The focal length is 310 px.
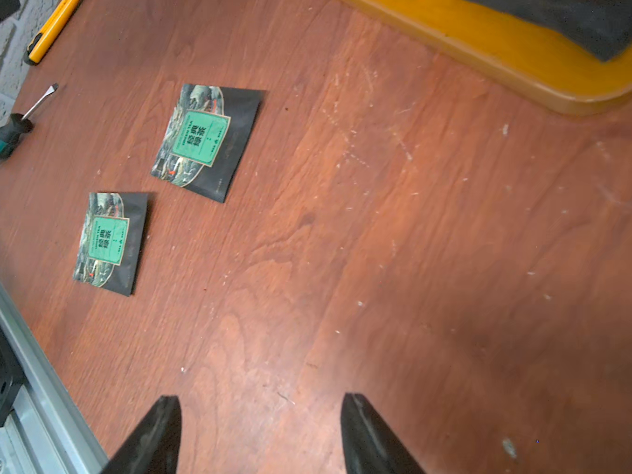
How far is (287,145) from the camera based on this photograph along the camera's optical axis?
0.671ft

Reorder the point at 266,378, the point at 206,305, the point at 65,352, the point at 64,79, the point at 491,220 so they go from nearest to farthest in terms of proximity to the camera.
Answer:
1. the point at 491,220
2. the point at 266,378
3. the point at 206,305
4. the point at 65,352
5. the point at 64,79

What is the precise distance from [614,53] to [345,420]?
16.6cm

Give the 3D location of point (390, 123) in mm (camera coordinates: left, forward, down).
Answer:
(-39, 183, -58)

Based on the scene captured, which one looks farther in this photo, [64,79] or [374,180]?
[64,79]

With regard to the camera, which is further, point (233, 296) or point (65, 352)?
point (65, 352)

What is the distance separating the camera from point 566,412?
0.136 meters

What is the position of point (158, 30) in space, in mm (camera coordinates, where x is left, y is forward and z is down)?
(155, 287, -190)

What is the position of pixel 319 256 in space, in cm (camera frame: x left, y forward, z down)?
(-0.1, 18.1, 1.0)

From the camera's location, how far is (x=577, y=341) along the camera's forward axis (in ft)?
0.457

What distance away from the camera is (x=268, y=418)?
0.565 ft

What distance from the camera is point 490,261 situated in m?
0.154

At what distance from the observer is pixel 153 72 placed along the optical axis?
0.277m

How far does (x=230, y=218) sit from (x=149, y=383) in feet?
0.406

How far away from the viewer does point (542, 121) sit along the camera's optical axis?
0.158 m

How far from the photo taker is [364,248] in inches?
6.85

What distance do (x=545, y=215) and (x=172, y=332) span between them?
0.216 meters

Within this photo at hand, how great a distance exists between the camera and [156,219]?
0.775 feet

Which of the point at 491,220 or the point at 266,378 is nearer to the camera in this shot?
the point at 491,220

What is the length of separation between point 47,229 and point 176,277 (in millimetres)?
206

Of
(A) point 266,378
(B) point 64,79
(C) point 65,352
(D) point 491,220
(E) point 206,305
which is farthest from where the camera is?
(B) point 64,79

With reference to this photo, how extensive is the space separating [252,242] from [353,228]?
0.213 feet

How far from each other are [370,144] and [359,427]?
13.7 cm
